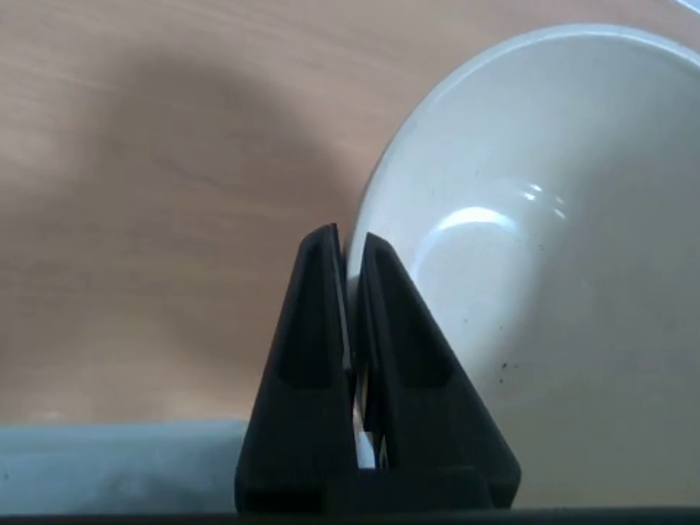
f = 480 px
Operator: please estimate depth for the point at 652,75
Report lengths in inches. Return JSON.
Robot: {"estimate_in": 5.7}
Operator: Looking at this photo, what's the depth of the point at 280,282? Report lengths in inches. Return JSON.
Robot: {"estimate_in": 8.0}
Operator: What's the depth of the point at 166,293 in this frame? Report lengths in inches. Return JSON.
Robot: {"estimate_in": 6.9}
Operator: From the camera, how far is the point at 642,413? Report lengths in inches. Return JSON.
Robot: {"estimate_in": 6.6}
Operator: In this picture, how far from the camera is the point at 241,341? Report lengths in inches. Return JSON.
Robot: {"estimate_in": 7.2}
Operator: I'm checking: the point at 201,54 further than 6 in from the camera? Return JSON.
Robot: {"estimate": true}
